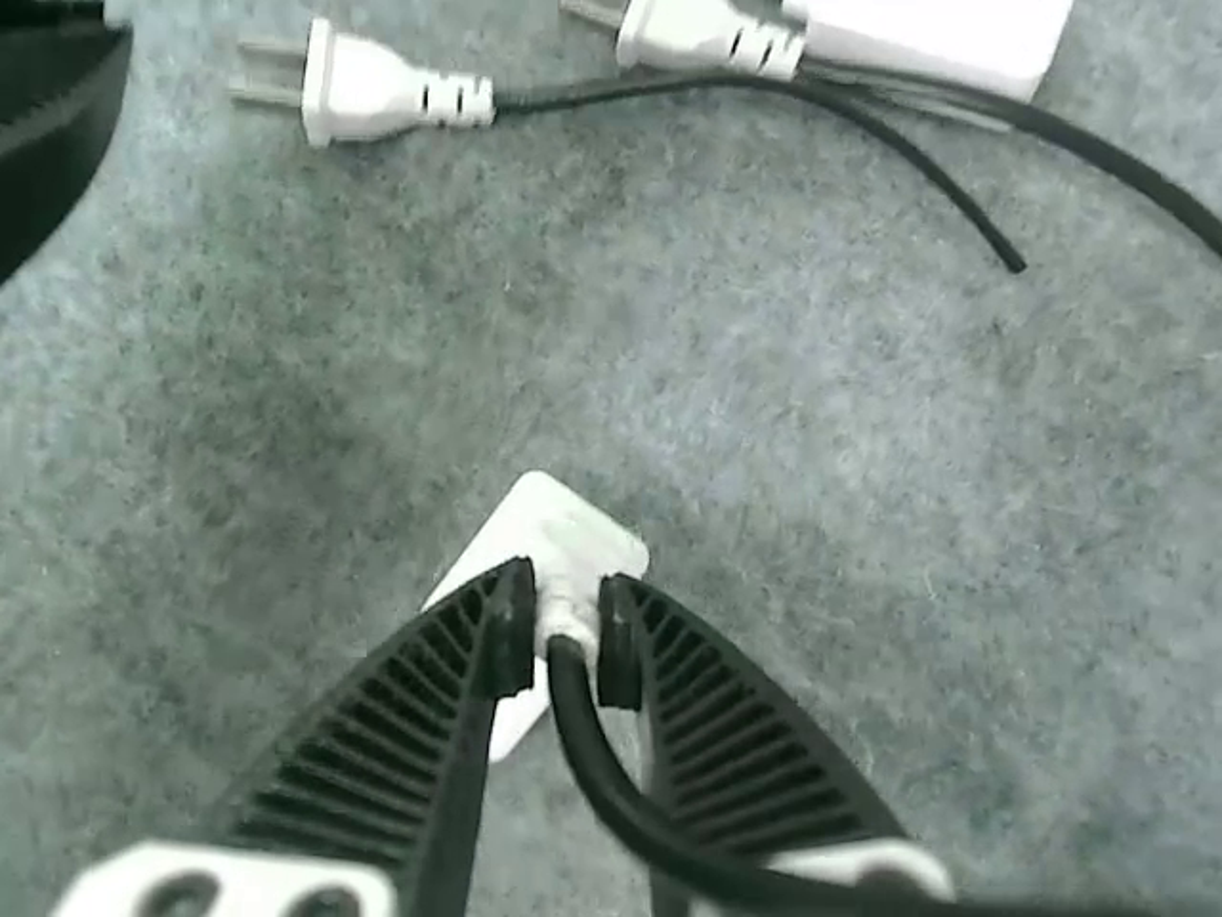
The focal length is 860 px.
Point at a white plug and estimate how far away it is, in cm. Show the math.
Pixel: (363, 94)
Edge pixels: (344, 139), (379, 44)
Span in the image = sqrt((379 - 344)**2 + (139 - 44)**2) = 101 px
Real span ~ 2.2 cm
Depth = focal length * real span / span in the image = 860 * 2.2 / 101 = 18.7 cm
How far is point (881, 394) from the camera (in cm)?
18.4
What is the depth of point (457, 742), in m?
0.095
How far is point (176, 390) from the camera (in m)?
0.179
